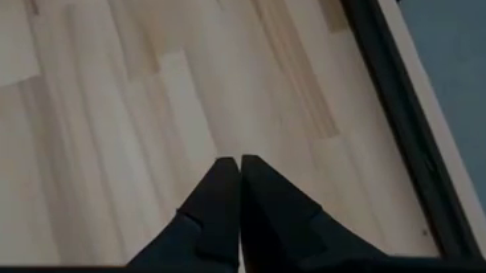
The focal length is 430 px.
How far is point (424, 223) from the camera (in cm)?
31.9
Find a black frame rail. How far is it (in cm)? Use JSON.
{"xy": [452, 232], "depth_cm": 30.4}
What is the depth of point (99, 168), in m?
0.344
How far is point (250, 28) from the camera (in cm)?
35.1
